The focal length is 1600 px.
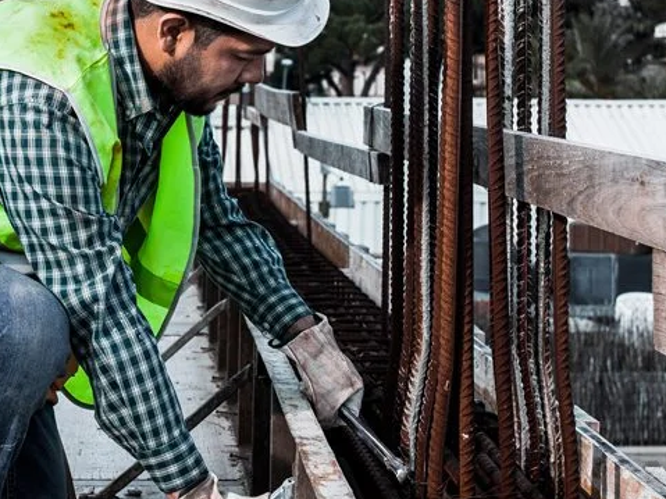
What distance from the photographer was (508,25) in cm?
314

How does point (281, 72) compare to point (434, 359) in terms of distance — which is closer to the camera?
point (434, 359)

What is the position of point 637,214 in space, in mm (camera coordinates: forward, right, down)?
(2384, 436, -50)

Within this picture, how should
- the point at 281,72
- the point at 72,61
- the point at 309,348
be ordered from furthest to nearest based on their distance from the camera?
the point at 281,72 > the point at 309,348 > the point at 72,61

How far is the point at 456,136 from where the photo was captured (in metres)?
2.97

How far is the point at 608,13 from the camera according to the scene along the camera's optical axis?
51.7m

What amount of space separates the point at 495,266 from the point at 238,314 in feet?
6.47

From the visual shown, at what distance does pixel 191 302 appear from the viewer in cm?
829

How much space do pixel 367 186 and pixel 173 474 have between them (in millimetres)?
19556

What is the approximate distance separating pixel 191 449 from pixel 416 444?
0.63 metres

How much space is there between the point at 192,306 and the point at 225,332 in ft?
8.05

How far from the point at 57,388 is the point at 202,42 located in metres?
0.70

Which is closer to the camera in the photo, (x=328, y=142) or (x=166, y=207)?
(x=166, y=207)

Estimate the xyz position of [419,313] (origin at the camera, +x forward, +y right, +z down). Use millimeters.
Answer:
(3332, 175, 131)

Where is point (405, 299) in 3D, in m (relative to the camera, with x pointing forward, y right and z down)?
(3.69, 0.16, 0.11)

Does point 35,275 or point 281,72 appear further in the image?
point 281,72

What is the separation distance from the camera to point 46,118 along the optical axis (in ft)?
8.77

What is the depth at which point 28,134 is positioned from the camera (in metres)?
2.66

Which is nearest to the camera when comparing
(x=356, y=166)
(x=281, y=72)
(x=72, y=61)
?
(x=72, y=61)

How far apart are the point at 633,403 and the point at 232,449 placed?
28.3 ft

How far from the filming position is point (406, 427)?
11.0ft

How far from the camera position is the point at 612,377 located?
13.3m

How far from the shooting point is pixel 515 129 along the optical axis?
3.22 m
